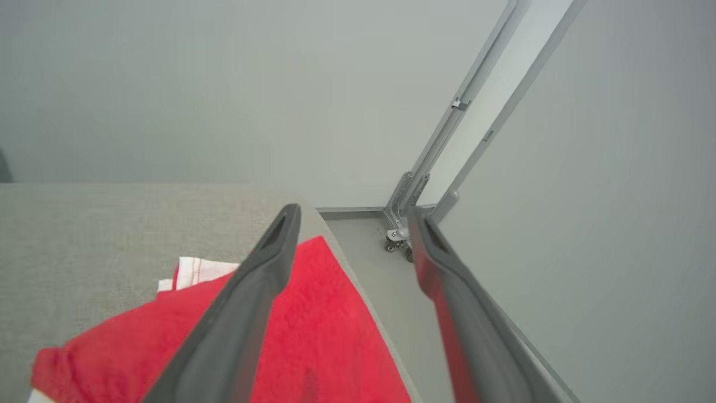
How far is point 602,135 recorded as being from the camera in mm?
544

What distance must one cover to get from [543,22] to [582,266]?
0.571m

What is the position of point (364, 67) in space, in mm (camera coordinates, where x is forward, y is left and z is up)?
(622, -17, 299)

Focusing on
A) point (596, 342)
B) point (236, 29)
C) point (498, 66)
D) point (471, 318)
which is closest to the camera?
point (471, 318)

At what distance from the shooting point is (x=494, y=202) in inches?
29.27

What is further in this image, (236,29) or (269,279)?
(236,29)

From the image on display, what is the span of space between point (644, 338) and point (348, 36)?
81.7 centimetres

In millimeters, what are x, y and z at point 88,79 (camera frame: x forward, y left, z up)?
(431, 445, 198)

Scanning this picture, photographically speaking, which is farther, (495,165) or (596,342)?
(495,165)

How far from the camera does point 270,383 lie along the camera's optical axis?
0.584 feet

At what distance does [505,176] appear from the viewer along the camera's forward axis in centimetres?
71.7

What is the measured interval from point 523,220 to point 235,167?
27.99 inches

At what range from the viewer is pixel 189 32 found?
1.482 feet

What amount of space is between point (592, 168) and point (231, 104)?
75.8 cm

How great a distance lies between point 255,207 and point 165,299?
0.592 ft

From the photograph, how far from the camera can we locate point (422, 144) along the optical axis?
2.828 ft

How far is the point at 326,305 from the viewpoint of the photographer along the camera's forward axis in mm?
237

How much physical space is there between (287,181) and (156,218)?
456 mm

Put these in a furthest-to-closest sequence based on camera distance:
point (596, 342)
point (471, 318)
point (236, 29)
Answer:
1. point (596, 342)
2. point (236, 29)
3. point (471, 318)

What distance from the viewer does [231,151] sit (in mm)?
617

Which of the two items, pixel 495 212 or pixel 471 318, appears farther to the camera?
pixel 495 212

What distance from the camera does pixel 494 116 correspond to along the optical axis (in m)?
0.744

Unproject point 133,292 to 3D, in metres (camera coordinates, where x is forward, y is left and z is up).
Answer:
(0.215, 0.181, -0.075)
